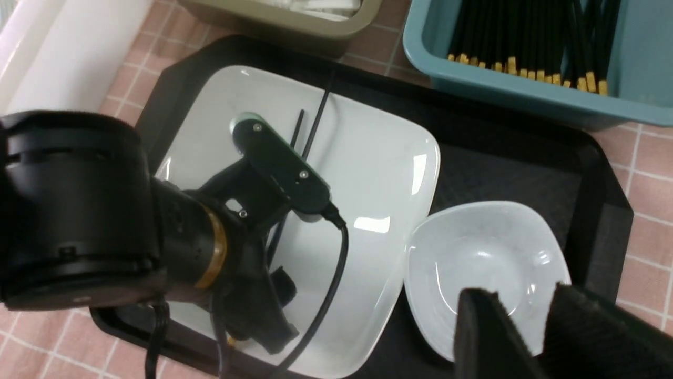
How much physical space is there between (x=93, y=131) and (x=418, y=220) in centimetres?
28.9

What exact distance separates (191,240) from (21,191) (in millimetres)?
84

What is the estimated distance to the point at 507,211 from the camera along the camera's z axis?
389 millimetres

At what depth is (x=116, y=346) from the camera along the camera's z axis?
0.421 m

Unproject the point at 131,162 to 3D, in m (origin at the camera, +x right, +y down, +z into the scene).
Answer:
(-0.085, -0.014, 0.190)

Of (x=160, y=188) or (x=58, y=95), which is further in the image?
(x=58, y=95)

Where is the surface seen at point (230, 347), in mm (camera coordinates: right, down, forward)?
(-97, 125, 400)

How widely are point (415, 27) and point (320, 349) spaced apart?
0.273m

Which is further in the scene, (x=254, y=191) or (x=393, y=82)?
(x=393, y=82)

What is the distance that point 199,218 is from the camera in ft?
0.816

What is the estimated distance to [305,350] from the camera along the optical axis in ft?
1.304

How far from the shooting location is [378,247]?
41.6 centimetres

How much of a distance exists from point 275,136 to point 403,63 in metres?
0.219

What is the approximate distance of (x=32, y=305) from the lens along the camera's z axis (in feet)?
0.562

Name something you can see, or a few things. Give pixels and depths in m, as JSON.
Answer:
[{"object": "dish", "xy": [472, 247], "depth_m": 0.411}, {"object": "plate", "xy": [368, 174], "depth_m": 0.435}, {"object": "tray", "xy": [504, 158], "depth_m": 0.437}]

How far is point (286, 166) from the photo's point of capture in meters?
0.299

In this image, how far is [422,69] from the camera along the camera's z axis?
0.371 meters

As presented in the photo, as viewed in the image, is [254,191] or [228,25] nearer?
[254,191]
